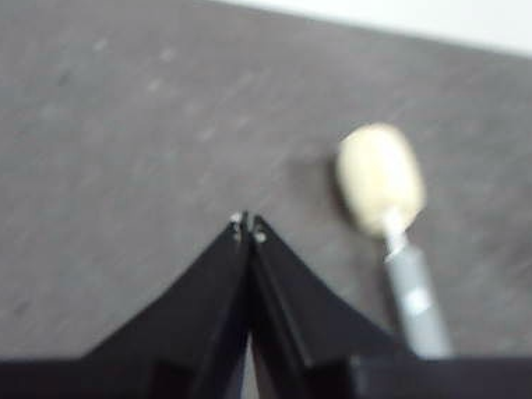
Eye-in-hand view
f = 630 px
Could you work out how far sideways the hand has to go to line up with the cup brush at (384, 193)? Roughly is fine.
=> Right: 9 centimeters.
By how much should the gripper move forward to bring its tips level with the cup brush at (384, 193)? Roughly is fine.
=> 27 centimeters.
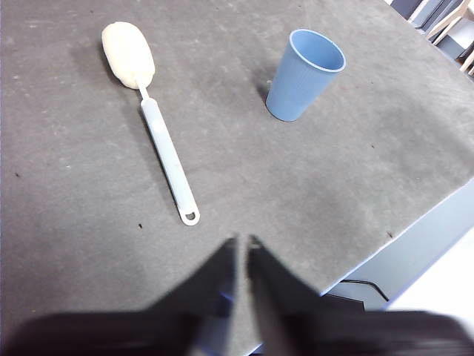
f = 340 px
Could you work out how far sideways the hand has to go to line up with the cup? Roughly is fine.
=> Right: 8 centimeters.
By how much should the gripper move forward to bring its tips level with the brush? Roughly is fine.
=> 25 centimeters.
